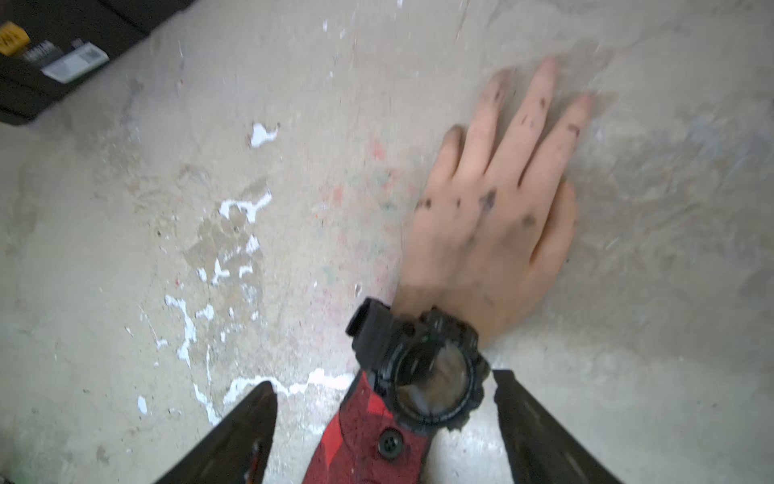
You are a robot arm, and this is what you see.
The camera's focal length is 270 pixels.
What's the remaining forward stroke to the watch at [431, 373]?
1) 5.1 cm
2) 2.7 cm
2
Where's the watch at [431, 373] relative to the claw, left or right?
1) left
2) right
2
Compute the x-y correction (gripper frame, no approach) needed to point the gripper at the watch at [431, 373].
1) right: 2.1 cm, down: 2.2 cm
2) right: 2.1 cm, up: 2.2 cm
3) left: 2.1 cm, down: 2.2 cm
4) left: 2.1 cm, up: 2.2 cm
1
